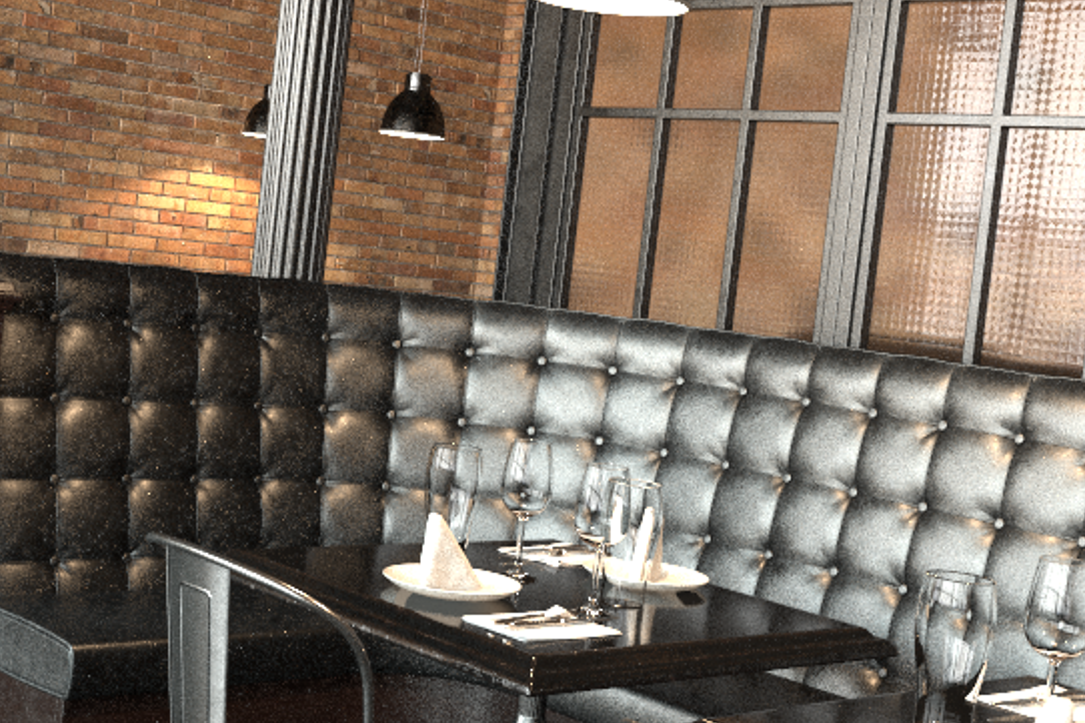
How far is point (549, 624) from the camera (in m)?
2.756
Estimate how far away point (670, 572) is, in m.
3.185
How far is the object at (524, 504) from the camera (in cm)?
314.6
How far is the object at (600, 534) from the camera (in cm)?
289.1
